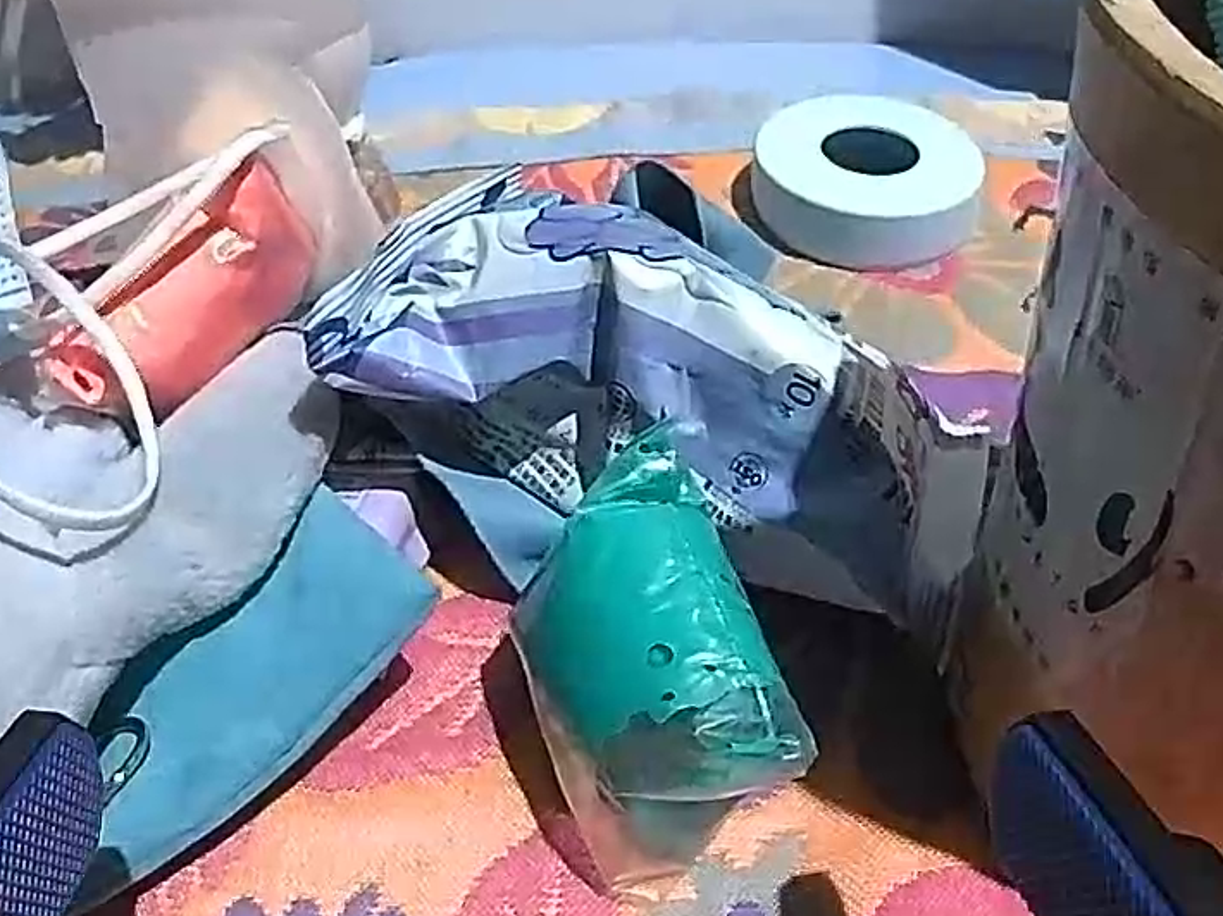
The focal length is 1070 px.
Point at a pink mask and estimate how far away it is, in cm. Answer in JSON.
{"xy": [200, 283], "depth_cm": 19.1}
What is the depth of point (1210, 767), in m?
0.107
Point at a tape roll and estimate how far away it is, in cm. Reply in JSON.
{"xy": [867, 179], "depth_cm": 27.3}
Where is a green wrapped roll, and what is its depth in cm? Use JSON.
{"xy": [665, 662], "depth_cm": 13.7}
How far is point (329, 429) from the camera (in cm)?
19.0
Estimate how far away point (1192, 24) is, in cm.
11.0
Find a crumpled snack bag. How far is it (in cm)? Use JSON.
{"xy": [614, 352], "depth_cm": 17.6}
